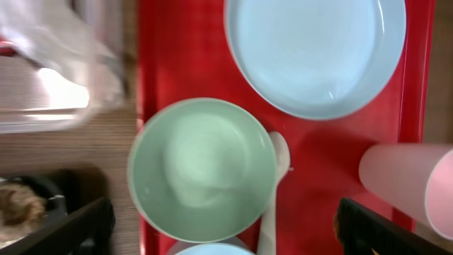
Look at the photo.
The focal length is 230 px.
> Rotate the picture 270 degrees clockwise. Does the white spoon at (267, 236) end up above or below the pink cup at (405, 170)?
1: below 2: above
1: below
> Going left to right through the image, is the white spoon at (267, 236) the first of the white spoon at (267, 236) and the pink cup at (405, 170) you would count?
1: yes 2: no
1: yes
